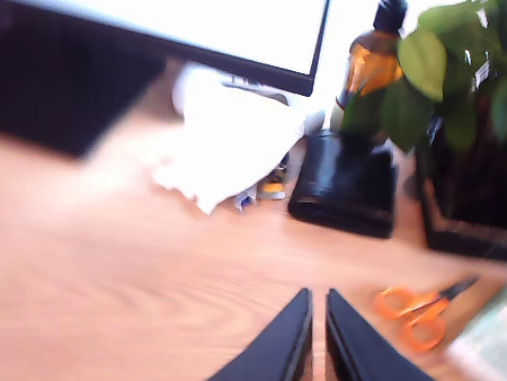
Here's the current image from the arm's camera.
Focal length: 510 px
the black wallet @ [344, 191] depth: 0.456 meters
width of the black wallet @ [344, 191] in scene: 0.087 meters
